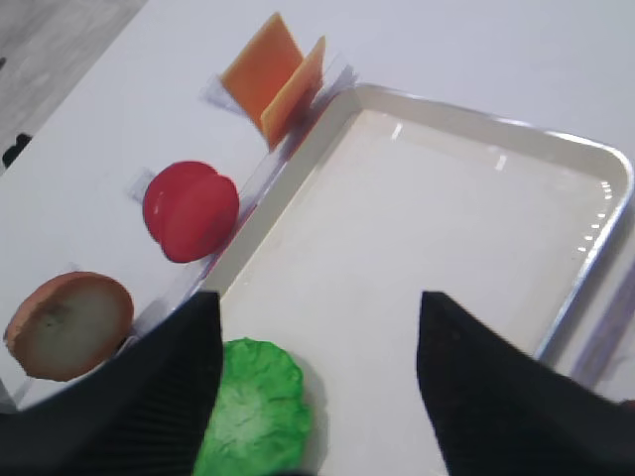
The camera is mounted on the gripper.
[request] Quick one: fingertip distance to the lettuce @ (254, 416) (millimeters)? Leave out the unit.
[reply] 252
